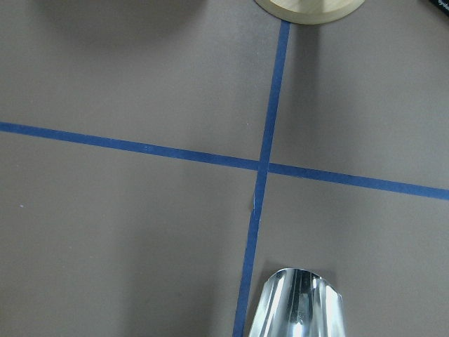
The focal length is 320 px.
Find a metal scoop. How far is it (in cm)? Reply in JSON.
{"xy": [298, 305], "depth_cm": 30.4}
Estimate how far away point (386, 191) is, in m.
0.326
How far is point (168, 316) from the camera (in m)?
0.321
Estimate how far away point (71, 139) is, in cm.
34.6
